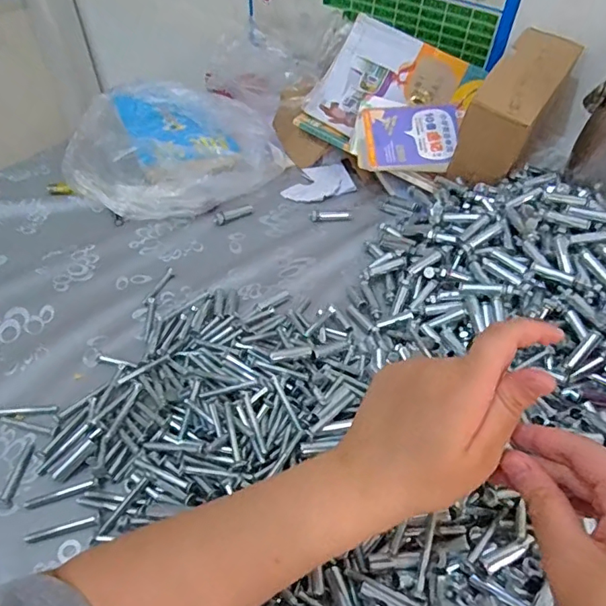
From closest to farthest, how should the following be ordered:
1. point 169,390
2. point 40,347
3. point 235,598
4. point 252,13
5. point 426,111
point 235,598 < point 169,390 < point 40,347 < point 426,111 < point 252,13

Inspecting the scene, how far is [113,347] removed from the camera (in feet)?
1.64

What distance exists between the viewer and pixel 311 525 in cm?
25.3

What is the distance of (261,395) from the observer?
1.432ft

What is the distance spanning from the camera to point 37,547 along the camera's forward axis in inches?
14.53

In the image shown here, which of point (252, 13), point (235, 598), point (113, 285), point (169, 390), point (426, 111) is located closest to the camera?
point (235, 598)

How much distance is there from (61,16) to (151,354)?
3.854 feet

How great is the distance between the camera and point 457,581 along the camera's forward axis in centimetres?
33.4

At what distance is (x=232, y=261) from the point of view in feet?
1.95

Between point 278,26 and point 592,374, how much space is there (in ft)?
2.50

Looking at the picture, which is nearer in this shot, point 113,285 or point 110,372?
point 110,372

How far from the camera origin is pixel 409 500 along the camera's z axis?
247mm

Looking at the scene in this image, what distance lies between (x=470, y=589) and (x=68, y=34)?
1.50 meters

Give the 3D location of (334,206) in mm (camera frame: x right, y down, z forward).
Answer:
(42, -129, 674)

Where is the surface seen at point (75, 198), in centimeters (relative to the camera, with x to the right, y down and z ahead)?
(-30.4, -13.9, 67.0)

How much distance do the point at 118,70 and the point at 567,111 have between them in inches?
38.63

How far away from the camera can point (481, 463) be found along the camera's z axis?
0.24 meters

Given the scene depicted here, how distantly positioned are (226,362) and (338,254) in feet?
0.70

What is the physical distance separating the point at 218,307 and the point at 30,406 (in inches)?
7.72

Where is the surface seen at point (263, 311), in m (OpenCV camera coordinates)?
(-0.042, 0.009, 0.531)

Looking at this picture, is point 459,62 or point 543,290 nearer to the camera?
point 543,290

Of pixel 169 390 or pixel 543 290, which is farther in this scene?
pixel 543 290

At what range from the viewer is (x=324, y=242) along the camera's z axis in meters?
0.62
